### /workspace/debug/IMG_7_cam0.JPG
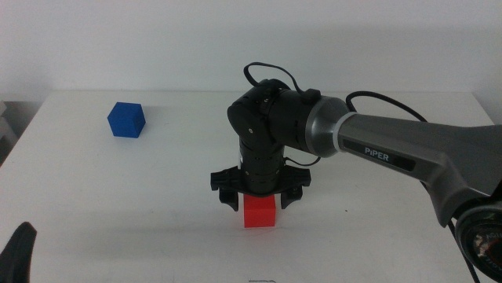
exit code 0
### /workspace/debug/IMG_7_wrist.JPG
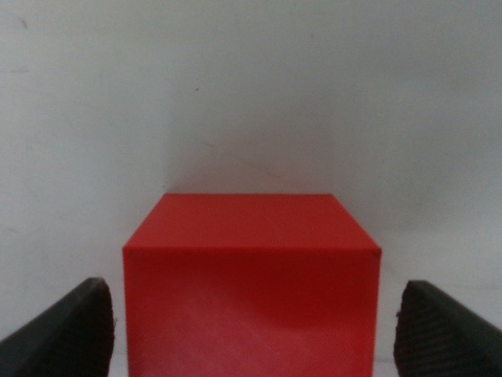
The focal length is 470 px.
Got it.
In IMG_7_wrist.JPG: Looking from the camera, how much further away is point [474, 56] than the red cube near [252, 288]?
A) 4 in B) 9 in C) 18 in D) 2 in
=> D) 2 in
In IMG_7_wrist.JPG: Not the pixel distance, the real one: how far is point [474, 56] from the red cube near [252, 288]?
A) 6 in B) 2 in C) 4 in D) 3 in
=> C) 4 in
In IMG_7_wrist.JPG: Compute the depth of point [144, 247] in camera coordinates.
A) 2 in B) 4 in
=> B) 4 in
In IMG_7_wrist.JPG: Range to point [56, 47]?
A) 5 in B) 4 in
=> A) 5 in
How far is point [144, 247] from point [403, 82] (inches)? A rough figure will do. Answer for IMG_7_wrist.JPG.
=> 4 in.
